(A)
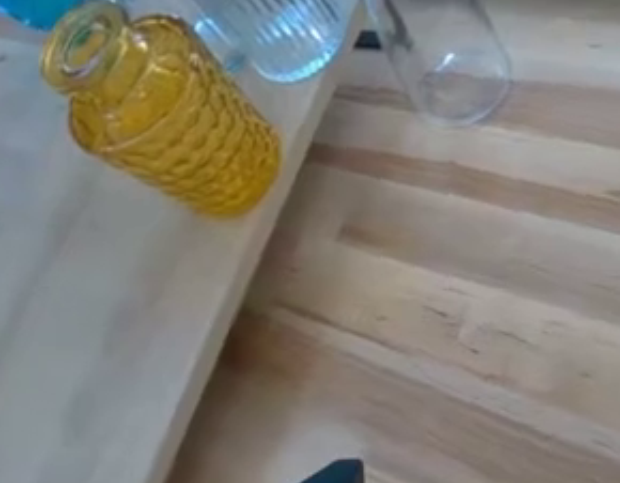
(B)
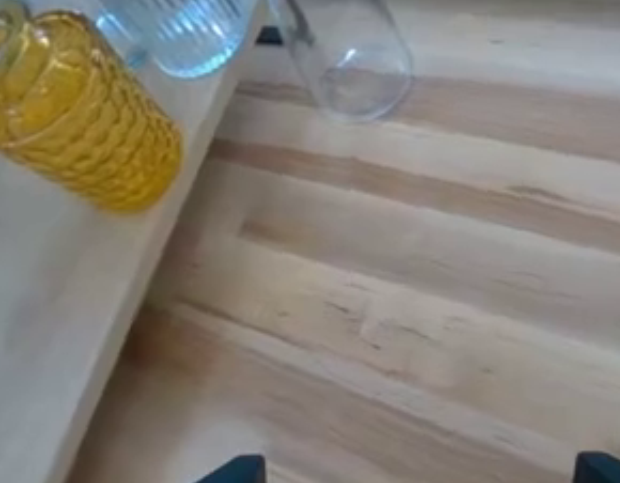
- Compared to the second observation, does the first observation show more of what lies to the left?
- yes
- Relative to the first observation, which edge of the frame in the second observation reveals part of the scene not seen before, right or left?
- right
